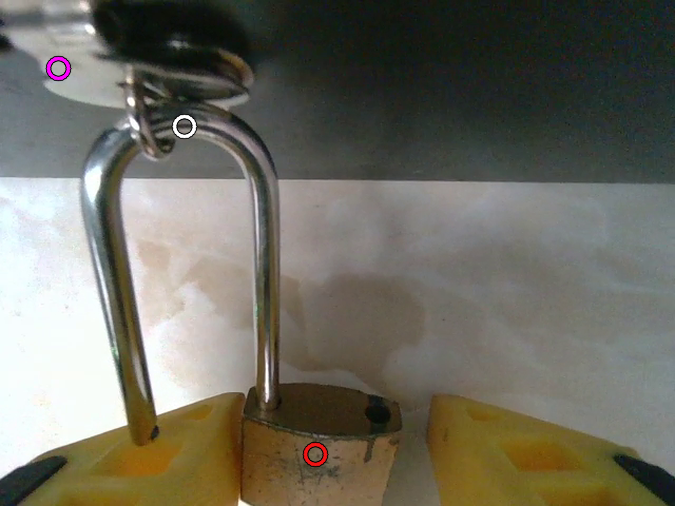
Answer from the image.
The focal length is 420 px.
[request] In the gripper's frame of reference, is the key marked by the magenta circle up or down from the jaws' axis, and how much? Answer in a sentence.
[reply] The key marked by the magenta circle is 0.072 metres up.
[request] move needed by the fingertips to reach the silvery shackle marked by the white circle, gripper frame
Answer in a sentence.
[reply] Shift 0.019 metres left, 0.065 metres up and 0.018 metres back.
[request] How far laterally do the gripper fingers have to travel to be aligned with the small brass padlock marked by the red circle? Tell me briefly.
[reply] Estimate: 0.005 metres left.
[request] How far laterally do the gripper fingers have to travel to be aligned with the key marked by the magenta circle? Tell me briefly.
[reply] Something like 0.028 metres left.
